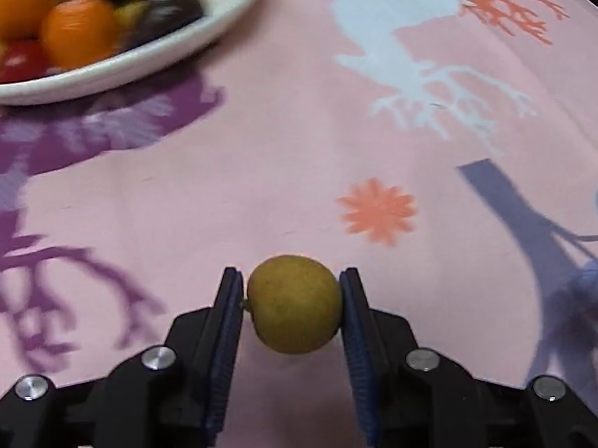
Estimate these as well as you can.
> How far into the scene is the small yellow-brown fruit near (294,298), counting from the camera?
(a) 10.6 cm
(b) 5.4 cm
(a) 10.6 cm
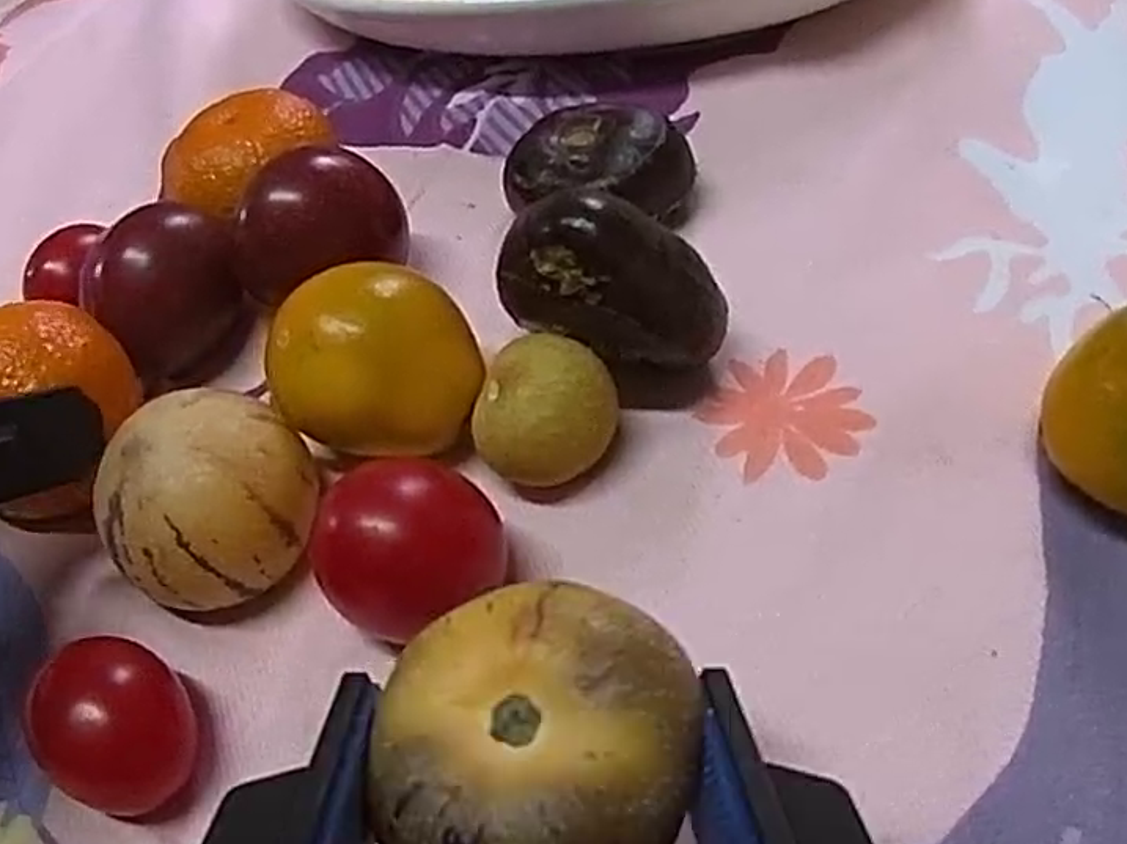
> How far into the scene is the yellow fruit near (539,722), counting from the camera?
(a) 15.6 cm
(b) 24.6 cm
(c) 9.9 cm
(c) 9.9 cm
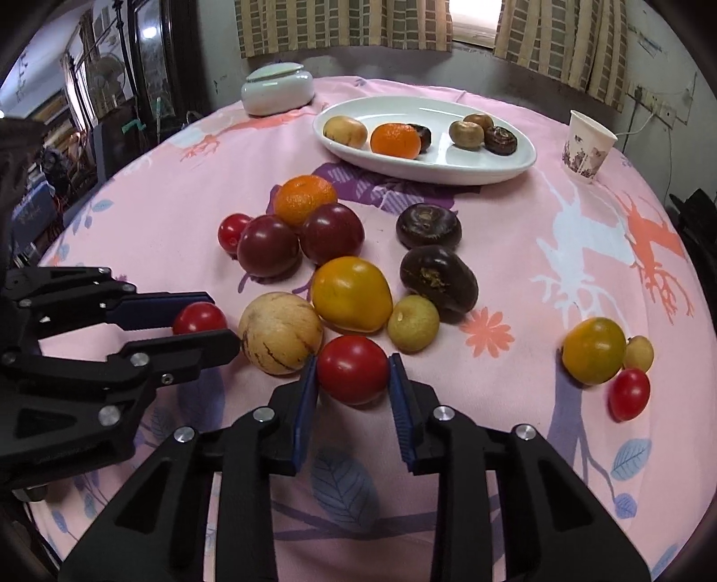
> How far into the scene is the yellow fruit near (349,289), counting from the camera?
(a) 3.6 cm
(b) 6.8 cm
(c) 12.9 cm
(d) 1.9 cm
(c) 12.9 cm
